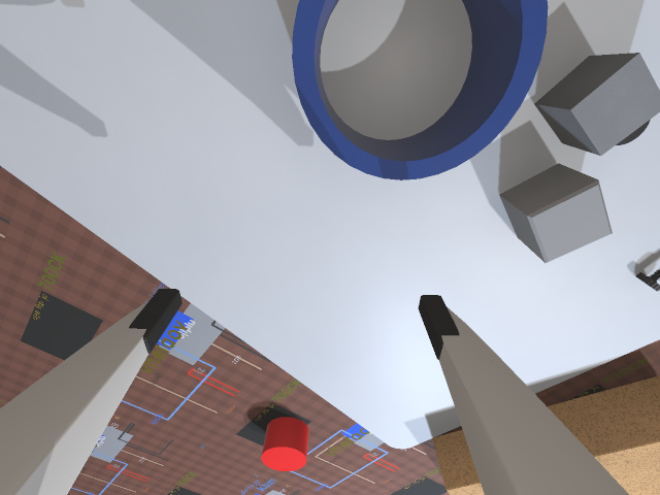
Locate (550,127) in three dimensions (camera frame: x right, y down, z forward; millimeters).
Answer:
(121, -66, 173)

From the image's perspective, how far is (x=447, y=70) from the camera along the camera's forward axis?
0.16 metres

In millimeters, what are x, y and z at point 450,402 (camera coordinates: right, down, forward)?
(111, 143, 291)

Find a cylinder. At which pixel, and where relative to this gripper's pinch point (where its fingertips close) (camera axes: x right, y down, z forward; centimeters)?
(286, 444), offset (-2.7, 15.7, 15.0)

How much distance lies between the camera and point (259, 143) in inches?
7.10

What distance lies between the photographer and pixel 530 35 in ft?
0.37

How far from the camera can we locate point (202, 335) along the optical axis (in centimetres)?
25.7

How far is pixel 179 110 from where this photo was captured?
0.566 ft

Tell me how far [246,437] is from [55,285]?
0.23m

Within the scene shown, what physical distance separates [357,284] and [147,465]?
0.34 meters

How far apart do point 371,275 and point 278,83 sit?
13.4 centimetres

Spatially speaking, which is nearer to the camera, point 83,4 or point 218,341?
point 83,4

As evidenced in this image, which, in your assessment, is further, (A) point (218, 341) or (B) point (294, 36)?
(A) point (218, 341)

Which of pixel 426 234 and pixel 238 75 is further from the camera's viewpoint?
pixel 426 234

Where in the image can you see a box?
(599, 426)

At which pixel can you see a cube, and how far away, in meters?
(557, 211), 0.160 meters

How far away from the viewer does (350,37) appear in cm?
15.5

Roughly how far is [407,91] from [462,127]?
0.135ft

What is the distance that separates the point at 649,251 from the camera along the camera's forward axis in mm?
210

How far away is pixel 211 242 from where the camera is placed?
21.3 cm
